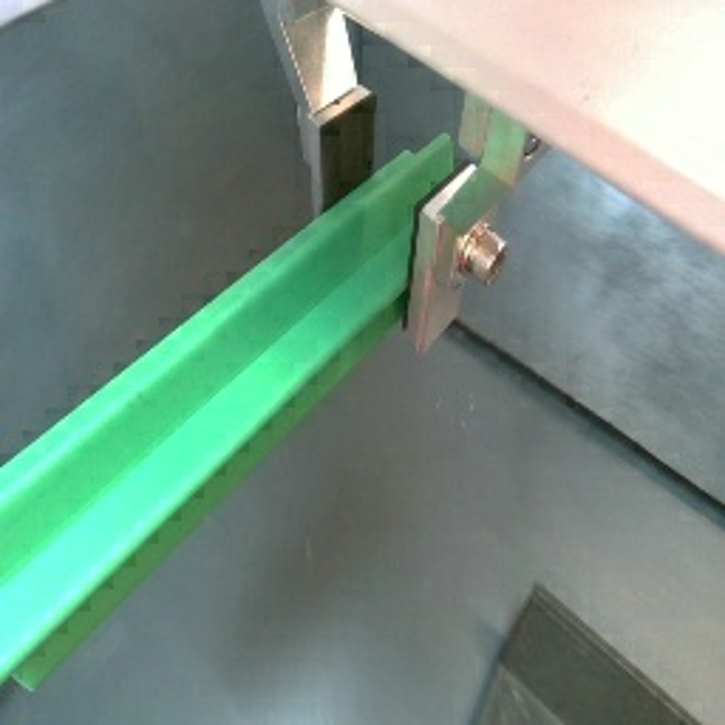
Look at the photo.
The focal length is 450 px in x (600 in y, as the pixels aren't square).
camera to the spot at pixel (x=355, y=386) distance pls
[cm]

33.1 cm

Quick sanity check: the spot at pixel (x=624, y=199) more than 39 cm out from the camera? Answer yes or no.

no

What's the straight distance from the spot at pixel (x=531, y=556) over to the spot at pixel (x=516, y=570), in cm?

1.2 cm

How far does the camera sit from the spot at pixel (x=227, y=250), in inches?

12.1 in

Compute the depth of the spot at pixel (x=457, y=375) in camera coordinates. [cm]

33.7 cm

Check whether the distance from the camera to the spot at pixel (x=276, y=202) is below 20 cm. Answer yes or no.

no

